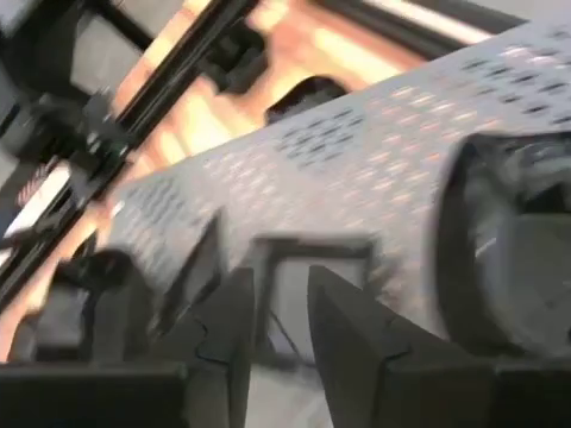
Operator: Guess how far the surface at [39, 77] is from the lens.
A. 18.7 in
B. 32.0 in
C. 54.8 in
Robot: B
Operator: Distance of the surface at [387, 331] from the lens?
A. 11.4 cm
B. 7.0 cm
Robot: B
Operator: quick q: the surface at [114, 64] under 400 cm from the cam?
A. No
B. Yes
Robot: B
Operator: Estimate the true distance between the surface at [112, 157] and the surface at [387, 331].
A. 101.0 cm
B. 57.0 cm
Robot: B
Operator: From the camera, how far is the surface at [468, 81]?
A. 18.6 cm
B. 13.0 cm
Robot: A
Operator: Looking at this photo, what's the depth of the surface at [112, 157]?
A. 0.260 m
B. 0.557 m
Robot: B
